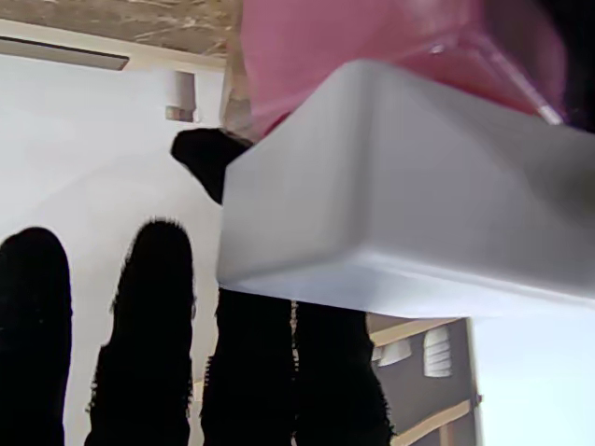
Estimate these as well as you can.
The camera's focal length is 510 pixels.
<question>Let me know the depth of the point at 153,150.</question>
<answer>I'd estimate 68.1 cm.</answer>
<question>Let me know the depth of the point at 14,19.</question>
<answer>I'd estimate 47.5 cm.</answer>
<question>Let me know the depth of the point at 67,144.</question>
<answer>I'd estimate 60.2 cm.</answer>
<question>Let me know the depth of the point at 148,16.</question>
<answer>I'd estimate 50.7 cm.</answer>
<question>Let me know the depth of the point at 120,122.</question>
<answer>I'd estimate 65.2 cm.</answer>
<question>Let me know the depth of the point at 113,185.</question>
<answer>I'd estimate 63.7 cm.</answer>
